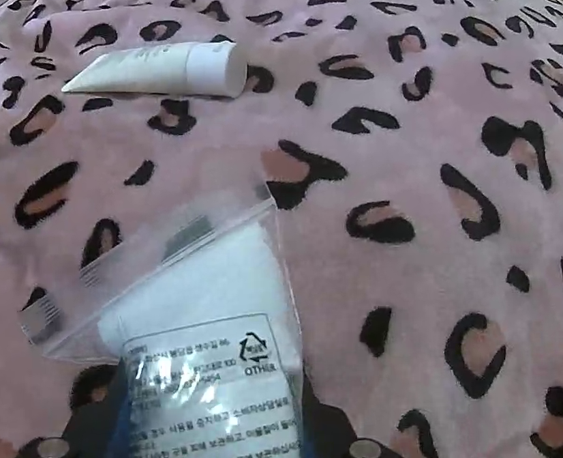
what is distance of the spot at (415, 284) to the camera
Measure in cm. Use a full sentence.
Along the camera's viewing axis, the spot at (415, 284) is 15 cm out.

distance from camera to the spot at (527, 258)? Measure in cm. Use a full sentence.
The depth of the spot at (527, 258) is 16 cm.

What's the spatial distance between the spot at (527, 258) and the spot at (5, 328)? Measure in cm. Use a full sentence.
The spot at (5, 328) lies at a distance from the spot at (527, 258) of about 22 cm.

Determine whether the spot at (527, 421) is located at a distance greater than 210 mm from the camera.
no

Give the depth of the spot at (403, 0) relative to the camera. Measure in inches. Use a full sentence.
From the lens, the spot at (403, 0) is about 11 in away.

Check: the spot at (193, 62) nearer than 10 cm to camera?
no

